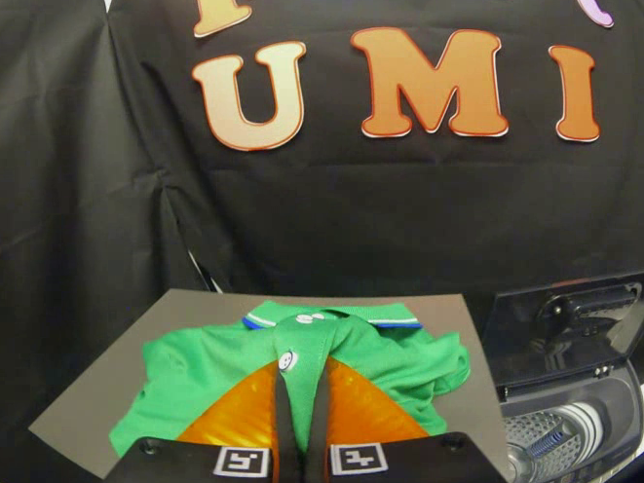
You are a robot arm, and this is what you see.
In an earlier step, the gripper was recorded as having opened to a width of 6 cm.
### whats closer to the camera the small square black-and-white marker at (x=242, y=461) or the grey table at (x=81, y=416)
Reply in plain English.
I'd say the small square black-and-white marker.

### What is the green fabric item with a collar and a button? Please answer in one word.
Shirt

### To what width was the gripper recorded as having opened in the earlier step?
A width of 6 cm

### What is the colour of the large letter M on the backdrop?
The letter M is orange.

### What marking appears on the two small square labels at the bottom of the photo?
Each label bears a blocky black-and-white pattern resembling a fiducial code.

